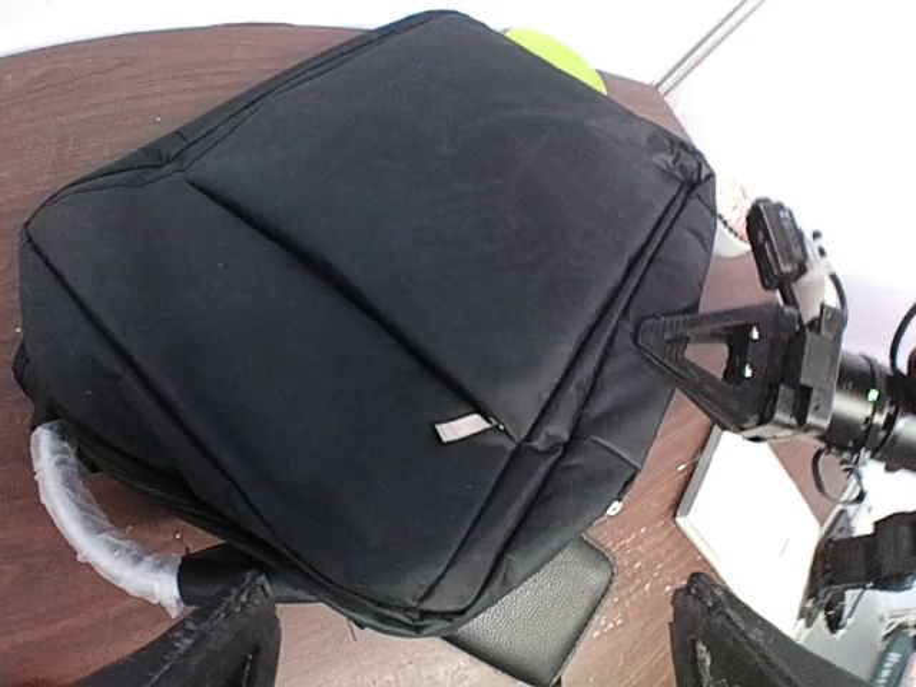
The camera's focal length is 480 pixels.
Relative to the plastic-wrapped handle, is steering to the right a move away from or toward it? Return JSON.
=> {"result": "away from"}
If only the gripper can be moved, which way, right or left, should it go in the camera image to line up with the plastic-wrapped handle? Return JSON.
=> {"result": "left"}
